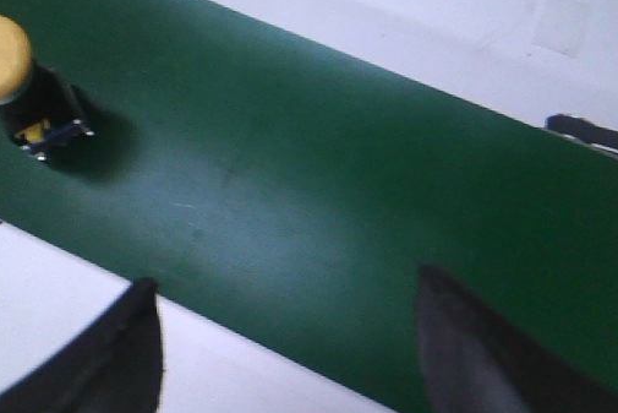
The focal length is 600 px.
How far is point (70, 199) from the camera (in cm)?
29.2
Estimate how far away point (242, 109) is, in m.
0.303
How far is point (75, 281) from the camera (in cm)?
34.7
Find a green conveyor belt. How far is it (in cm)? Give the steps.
Location: (266, 172)
Edge pixels: (220, 321), (326, 48)
Size in the image = √((326 − 220)² + (321 − 48)²) = 293 px
True size ≈ 14.5 cm
Depth = focal length × true size / size in the image = 600 × 14.5 / 293 = 29.7 cm
